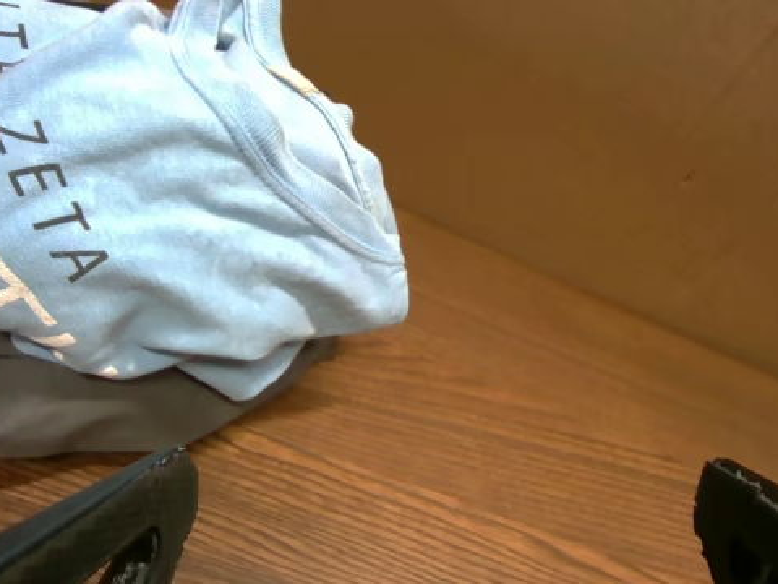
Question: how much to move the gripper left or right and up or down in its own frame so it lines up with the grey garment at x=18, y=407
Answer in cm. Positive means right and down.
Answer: -15.9, 5.1

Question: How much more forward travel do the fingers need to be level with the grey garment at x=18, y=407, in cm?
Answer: 8.3

